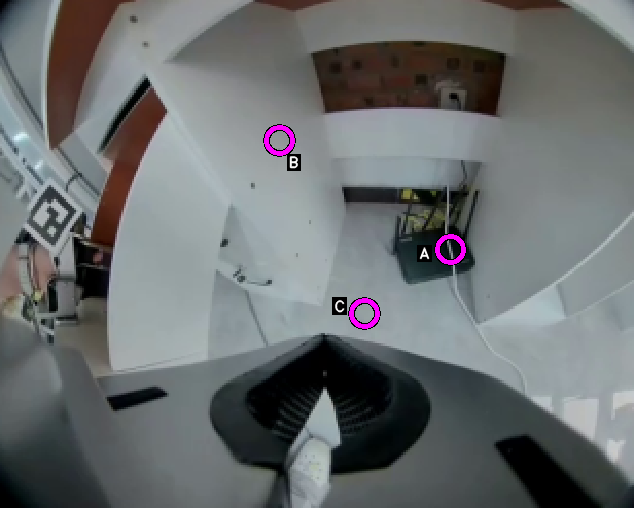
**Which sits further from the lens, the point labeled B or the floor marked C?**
the floor marked C

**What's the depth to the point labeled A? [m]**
roughly 0.511m

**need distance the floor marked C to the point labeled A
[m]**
roughly 0.352m

